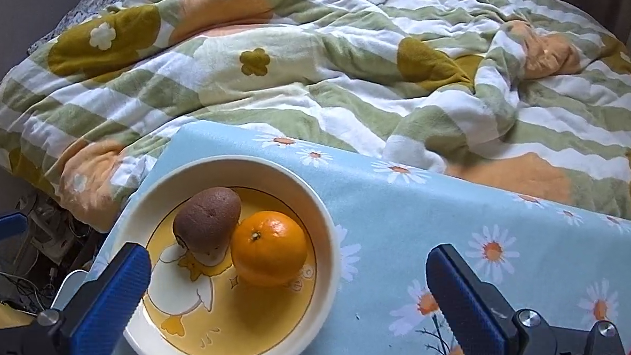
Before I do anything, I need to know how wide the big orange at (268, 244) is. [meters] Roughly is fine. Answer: ~0.06 meters
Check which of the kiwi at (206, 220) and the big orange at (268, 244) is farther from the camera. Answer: The kiwi
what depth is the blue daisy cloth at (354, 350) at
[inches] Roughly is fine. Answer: ~9 inches
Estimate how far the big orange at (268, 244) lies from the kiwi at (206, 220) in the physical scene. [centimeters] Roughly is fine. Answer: ~6 centimeters
